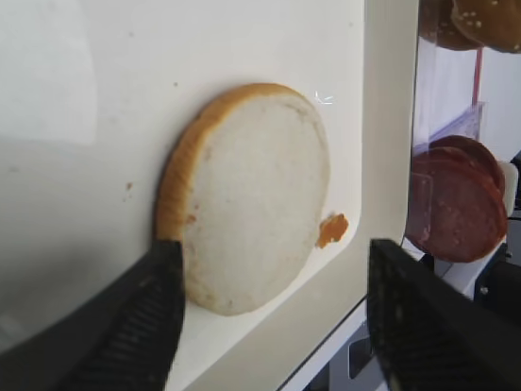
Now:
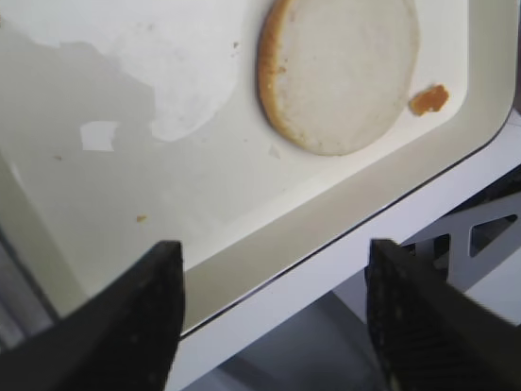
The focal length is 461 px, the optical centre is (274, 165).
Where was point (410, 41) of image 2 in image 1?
[321, 174]
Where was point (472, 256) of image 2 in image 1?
[352, 378]
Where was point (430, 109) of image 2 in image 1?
[332, 239]
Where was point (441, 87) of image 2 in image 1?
[341, 216]
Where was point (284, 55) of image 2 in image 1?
[195, 200]
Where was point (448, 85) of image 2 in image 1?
[347, 213]
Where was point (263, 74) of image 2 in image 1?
[165, 222]
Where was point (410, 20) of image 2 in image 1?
[322, 153]
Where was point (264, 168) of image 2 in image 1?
hidden
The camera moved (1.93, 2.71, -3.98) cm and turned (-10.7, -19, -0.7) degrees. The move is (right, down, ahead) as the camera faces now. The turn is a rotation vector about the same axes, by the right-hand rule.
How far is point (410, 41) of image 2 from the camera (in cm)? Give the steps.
Match in image 1: (321, 174)
Lens distortion: small
Corrected for the turn = (321, 174) rotated by (10.7, 19, 0.7) degrees = (490, 85)
Disparity in x = 490 - 410 = 80 px
Pixels from centre = 490 - 274 = 216 px
Depth = (focal length * move right - pixels from centre * move ahead) / disparity = (461 * 1.93 - 216 * (-3.98)) / 80 = (889.73 - (-859.68)) / 80 = 1749.41 / 80 = 21.9 cm
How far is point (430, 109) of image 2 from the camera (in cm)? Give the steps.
Match in image 1: (332, 239)
Lens distortion: small
Corrected for the turn = (332, 239) rotated by (10.7, 19, 0.7) degrees = (498, 156)
Disparity in x = 498 - 430 = 68 px
Pixels from centre = 498 - 274 = 224 px
Depth = (focal length * move right - pixels from centre * move ahead) / disparity = (461 * 1.93 - 224 * (-3.98)) / 68 = (889.73 - (-891.52)) / 68 = 1781.25 / 68 = 26.2 cm
